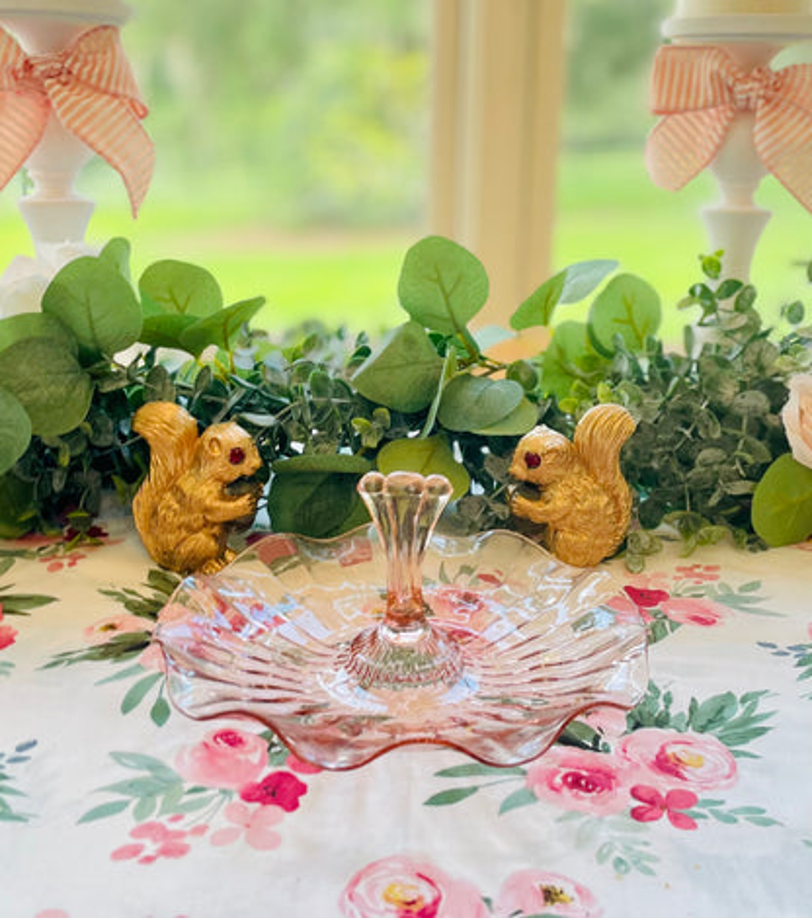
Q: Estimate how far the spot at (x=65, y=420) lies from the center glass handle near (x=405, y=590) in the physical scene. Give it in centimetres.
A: 26.5
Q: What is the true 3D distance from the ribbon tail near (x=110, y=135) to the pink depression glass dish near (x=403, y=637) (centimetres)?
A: 47.2
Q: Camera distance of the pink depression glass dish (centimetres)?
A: 91.8
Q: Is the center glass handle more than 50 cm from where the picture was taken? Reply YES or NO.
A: YES
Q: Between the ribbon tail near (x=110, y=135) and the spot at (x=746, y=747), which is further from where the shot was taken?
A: ribbon tail near (x=110, y=135)
